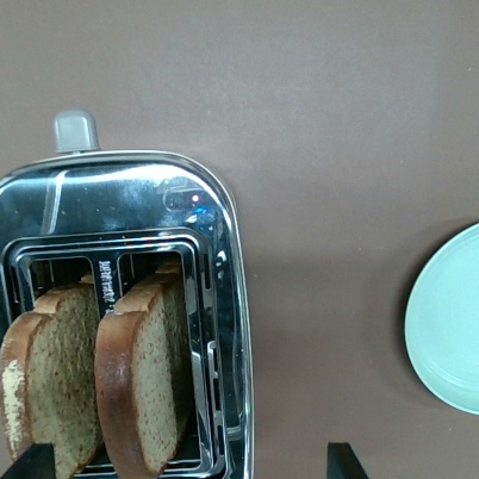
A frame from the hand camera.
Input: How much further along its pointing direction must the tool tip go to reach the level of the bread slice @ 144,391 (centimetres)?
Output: About 8.1 cm.
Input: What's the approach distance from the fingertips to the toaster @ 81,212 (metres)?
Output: It's 0.098 m.
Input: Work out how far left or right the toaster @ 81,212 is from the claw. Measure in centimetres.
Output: 6.7 cm left.
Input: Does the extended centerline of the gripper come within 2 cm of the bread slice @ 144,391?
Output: no
